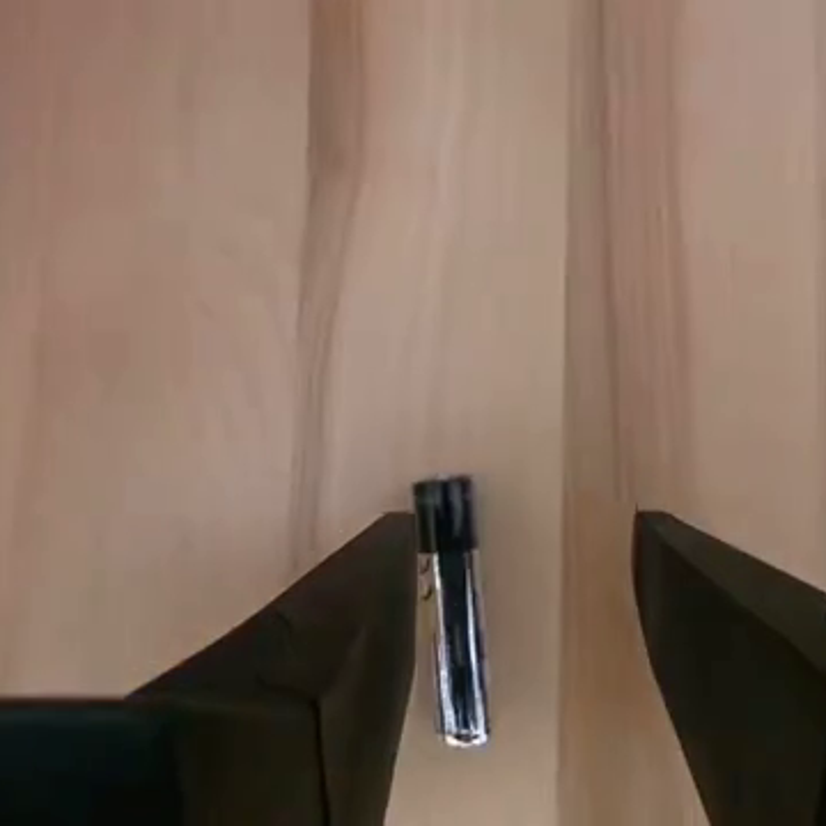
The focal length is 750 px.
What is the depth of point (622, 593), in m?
0.131
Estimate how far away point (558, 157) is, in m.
0.138
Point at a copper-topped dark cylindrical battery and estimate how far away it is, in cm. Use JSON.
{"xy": [441, 494], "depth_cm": 12.6}
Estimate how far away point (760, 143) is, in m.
0.139
